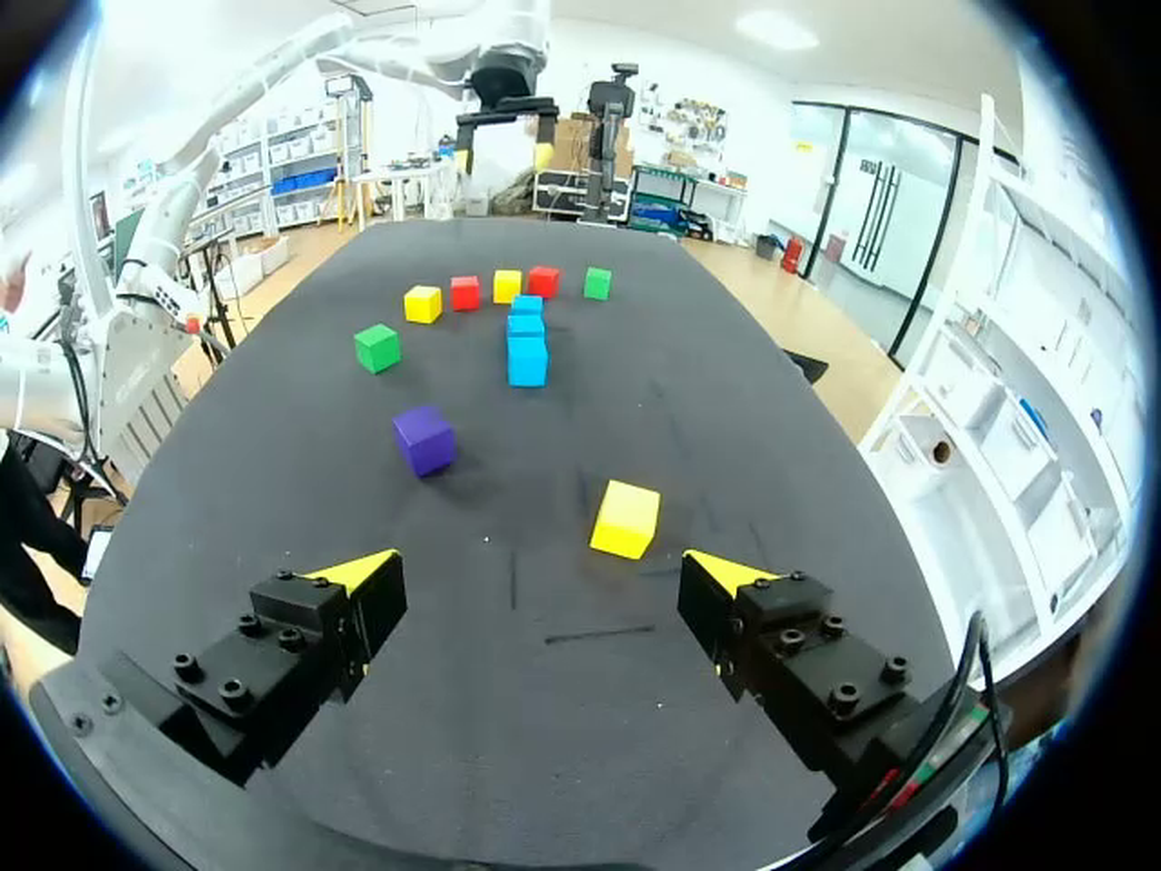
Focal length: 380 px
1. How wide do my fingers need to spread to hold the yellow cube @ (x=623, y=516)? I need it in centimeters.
3.2 cm
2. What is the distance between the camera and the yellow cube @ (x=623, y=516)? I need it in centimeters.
19.5 cm
